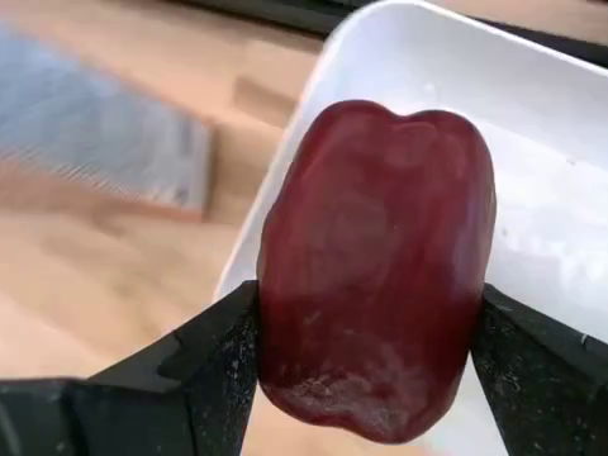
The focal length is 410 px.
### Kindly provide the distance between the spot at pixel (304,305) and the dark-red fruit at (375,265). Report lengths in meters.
0.02 m.

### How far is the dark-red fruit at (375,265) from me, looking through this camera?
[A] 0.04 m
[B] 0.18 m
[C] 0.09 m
[C]

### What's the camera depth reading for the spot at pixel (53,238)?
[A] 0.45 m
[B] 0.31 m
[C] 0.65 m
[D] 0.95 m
[B]

